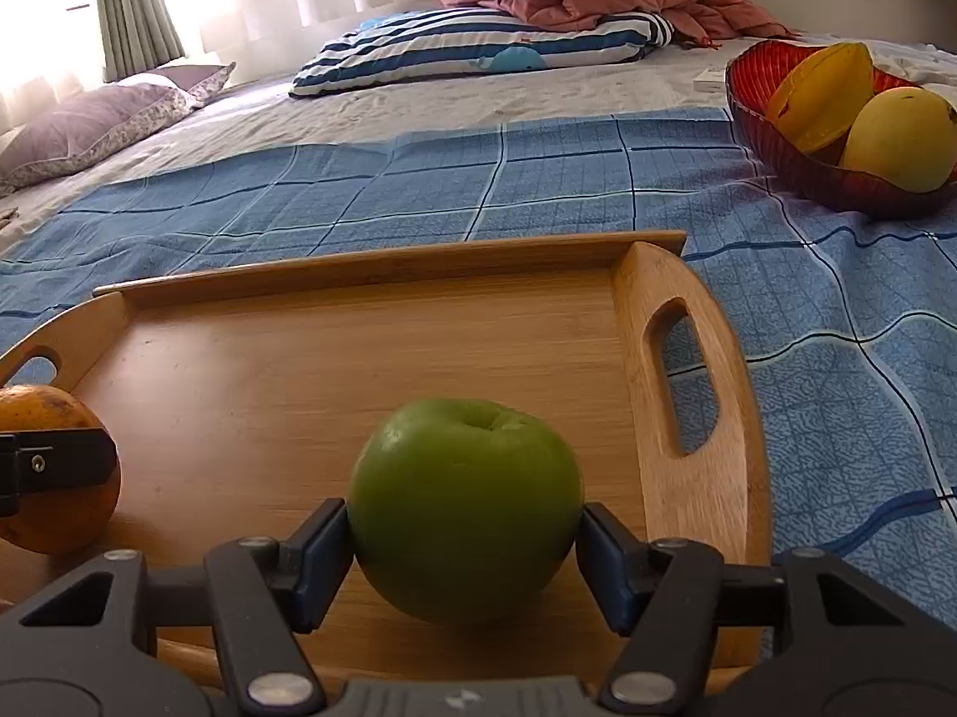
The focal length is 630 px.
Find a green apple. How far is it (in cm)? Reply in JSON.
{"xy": [463, 504], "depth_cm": 11.5}
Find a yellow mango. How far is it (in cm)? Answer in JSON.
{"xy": [902, 137], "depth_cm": 31.7}
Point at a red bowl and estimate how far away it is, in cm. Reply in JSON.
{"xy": [790, 150], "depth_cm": 36.6}
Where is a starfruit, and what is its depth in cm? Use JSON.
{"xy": [824, 97], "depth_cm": 38.0}
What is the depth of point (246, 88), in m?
1.50
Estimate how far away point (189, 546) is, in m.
0.20
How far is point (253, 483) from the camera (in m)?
0.22
